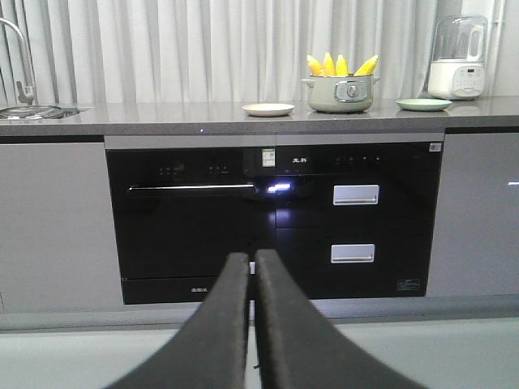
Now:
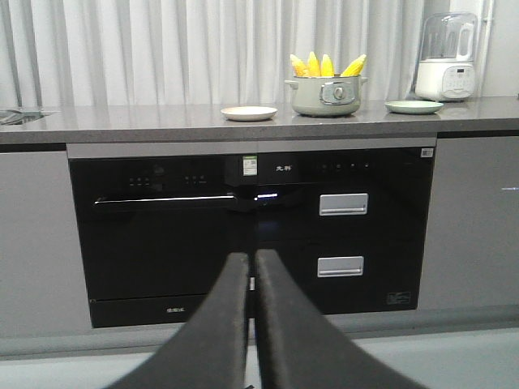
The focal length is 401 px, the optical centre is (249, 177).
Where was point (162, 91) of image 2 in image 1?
[187, 90]
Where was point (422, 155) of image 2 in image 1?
[431, 149]
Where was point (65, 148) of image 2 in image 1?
[103, 140]
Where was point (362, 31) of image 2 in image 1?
[377, 32]
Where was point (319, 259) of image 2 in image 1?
[333, 246]
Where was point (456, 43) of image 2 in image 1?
[466, 44]
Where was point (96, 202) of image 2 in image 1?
[130, 188]
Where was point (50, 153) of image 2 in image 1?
[90, 144]
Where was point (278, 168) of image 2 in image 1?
[295, 160]
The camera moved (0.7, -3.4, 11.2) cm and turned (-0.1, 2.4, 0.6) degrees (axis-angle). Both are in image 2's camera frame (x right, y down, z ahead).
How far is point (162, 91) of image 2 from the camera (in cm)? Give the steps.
Same point in image 1: (187, 90)
Lens distortion: small
Corrected for the turn = (187, 90) rotated by (0.1, -2.4, -0.6) degrees = (169, 89)
Shift in x = 169 - 162 = 7 px, too small to triangulate
Depth: about 182.1 cm
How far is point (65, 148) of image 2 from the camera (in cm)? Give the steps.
Same point in image 1: (103, 140)
Lens distortion: small
Corrected for the turn = (103, 140) rotated by (0.1, -2.4, -0.6) degrees = (83, 140)
Shift in x = 83 - 65 = 18 px
Pixels from centre = 83 - 249 = -166 px
Depth = (focal length * move right - pixels from centre * move ahead) / shift = (401 * 0.7 - (-166) * 11.2) / 18 = (280.7 - (-1859.2)) / 18 = 2139.9 / 18 = 118.9 cm
